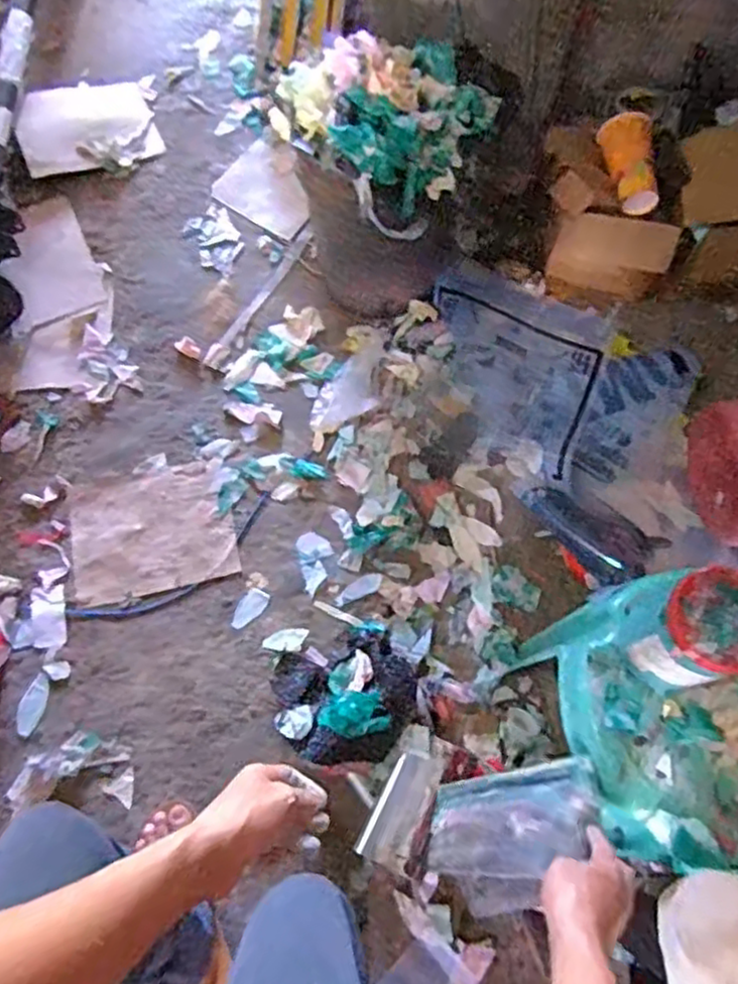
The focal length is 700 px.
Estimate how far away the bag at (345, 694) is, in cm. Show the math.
Edge pixels: (272, 690), (417, 690)
Physical size ≈ 23.0 cm
Size in pixels = 417 − 272 = 145 px
Depth = focal length × physical size / size in pixels = 700 × 23.0 / 145 = 111.0 cm
